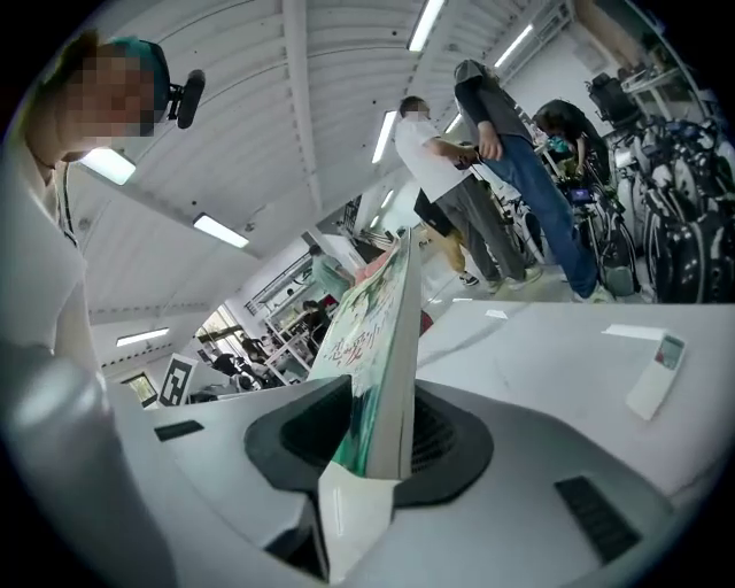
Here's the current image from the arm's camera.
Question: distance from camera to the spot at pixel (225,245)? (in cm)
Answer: 264cm.

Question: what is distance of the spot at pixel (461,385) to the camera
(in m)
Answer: 0.43m.

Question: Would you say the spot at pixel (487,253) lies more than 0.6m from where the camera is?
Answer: Yes.

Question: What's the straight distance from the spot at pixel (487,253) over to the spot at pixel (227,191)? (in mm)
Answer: 3196mm.

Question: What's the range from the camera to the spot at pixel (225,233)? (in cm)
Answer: 201cm.

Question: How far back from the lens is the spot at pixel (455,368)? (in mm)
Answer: 498mm.

